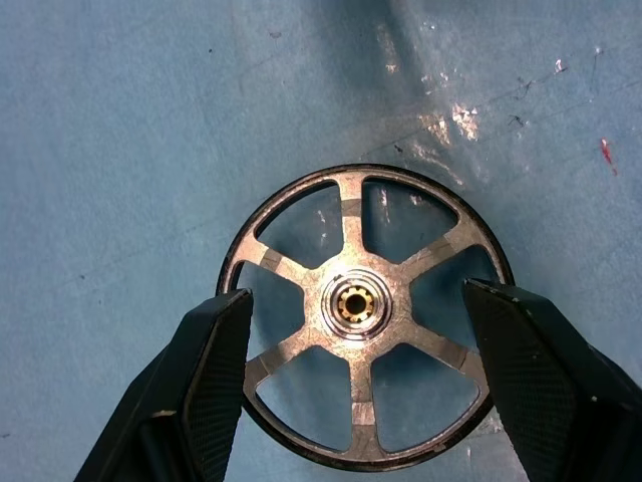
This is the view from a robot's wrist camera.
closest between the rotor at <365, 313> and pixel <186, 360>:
Pixel <186, 360>.
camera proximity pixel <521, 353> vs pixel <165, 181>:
Pixel <521, 353>.
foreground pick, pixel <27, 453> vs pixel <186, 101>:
Pixel <186, 101>.
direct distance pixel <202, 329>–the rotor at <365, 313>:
4.6 centimetres.
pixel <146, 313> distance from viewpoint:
16.3 centimetres.
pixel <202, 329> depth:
7.6 centimetres.
